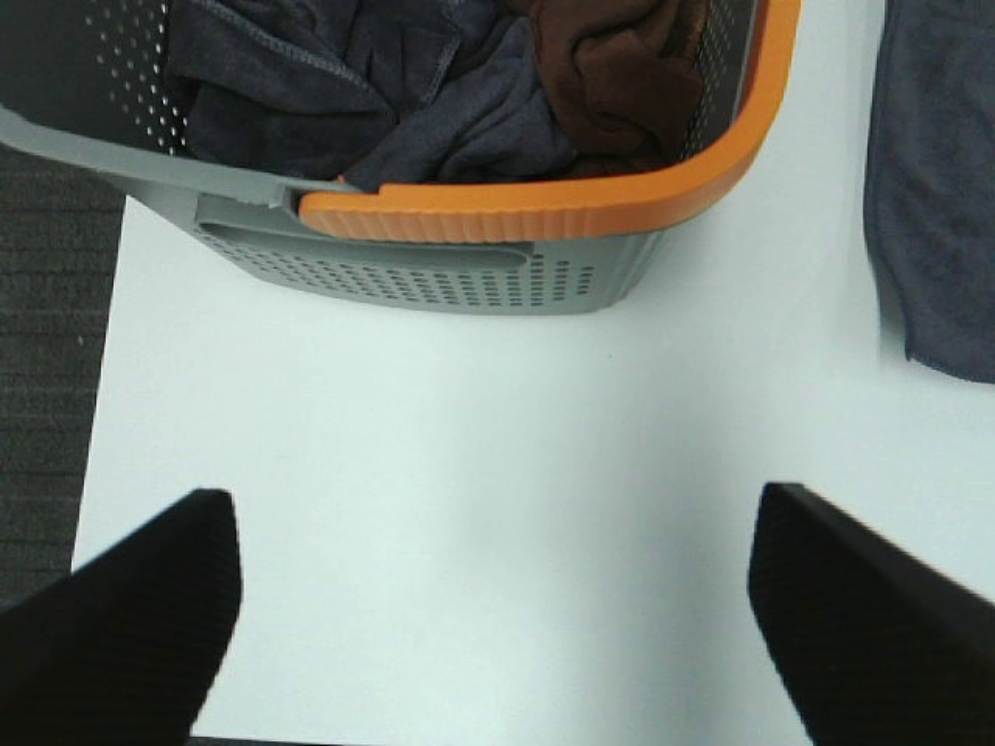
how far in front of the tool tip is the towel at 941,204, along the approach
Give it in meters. 0.306 meters
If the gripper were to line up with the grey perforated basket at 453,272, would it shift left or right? Left
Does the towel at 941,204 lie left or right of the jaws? Right
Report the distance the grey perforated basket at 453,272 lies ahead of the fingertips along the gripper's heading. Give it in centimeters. 20.1 centimeters
